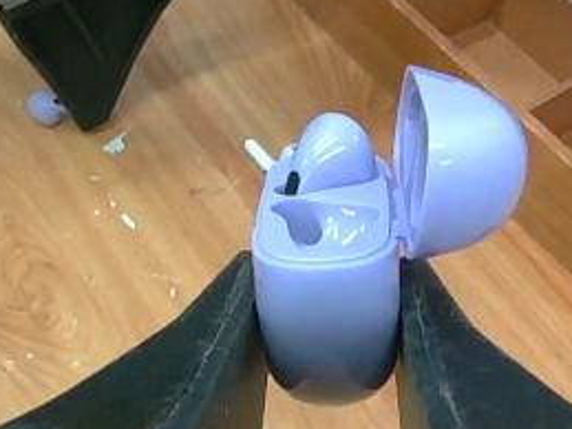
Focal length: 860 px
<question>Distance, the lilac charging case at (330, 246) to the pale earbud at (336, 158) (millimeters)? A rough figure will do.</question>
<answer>around 22 mm</answer>
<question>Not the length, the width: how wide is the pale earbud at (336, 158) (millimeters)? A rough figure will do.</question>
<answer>around 13 mm</answer>
